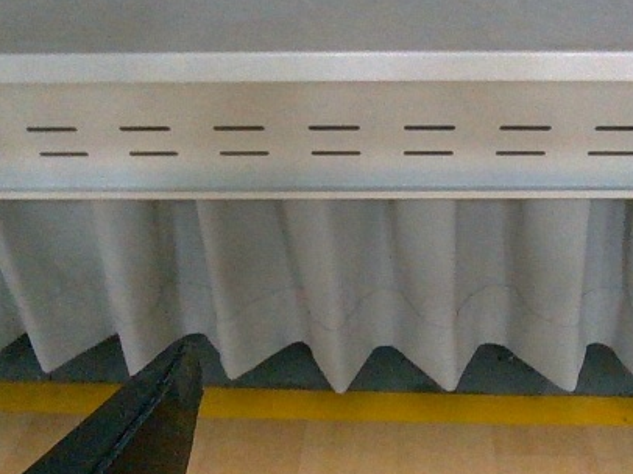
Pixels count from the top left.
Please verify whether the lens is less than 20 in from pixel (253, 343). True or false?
False
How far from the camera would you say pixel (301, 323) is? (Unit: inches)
33.5
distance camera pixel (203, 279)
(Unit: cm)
83.2
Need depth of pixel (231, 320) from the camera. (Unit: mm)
798
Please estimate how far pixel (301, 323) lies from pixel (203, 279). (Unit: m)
0.142
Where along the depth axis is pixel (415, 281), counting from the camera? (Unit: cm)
74.2
